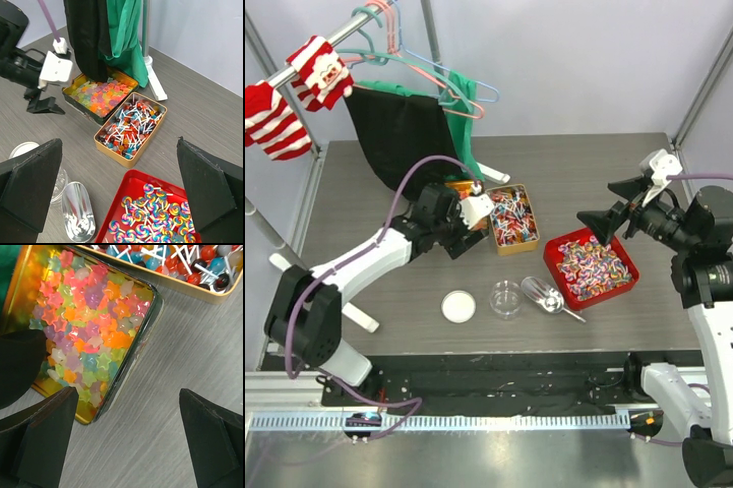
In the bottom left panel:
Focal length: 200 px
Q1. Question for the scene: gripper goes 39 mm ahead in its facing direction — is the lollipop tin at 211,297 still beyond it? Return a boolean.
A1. true

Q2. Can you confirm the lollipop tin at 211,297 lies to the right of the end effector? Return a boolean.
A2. true

